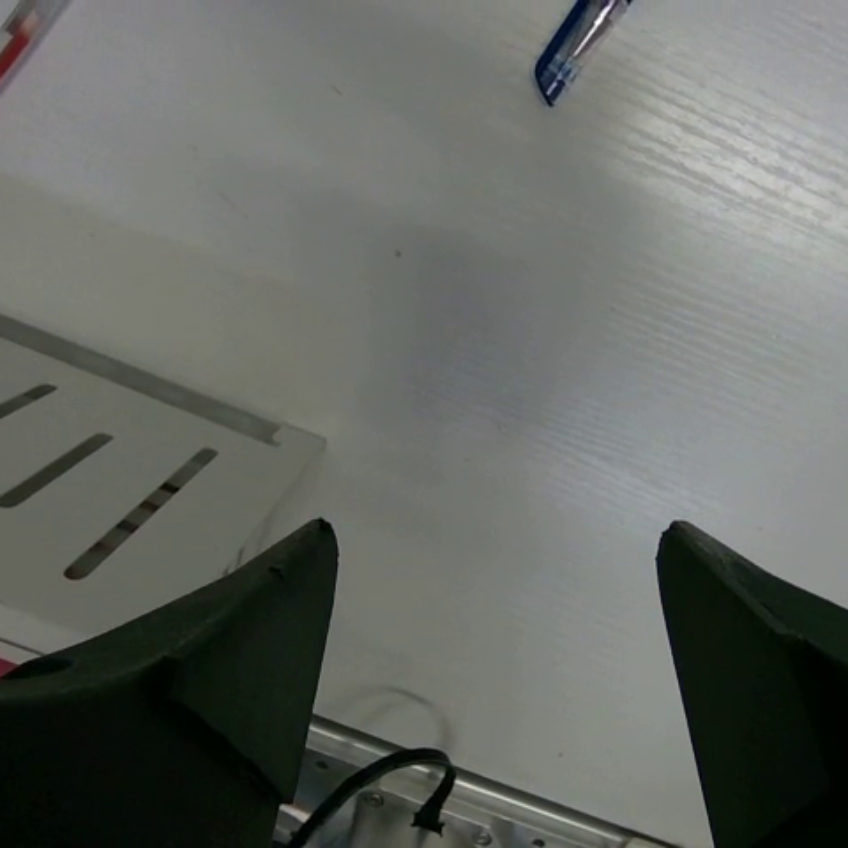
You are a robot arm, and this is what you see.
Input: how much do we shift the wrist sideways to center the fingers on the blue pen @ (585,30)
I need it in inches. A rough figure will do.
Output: right: 1 in
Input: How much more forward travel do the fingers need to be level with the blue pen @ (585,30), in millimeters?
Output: approximately 151 mm
